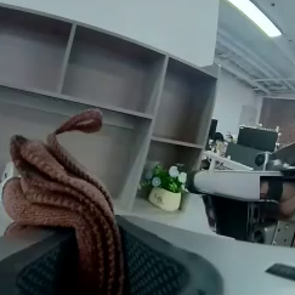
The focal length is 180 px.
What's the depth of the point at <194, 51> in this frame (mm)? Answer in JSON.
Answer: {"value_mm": 784}
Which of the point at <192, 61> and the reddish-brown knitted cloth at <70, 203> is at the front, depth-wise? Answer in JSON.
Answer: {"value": "reddish-brown knitted cloth at <70, 203>"}
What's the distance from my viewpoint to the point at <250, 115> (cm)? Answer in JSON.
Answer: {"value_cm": 463.3}
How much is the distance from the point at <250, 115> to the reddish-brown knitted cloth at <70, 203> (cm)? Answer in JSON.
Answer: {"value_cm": 536.1}
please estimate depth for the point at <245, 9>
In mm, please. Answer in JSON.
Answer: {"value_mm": 1666}
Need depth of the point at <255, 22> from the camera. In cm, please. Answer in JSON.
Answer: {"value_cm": 185.6}
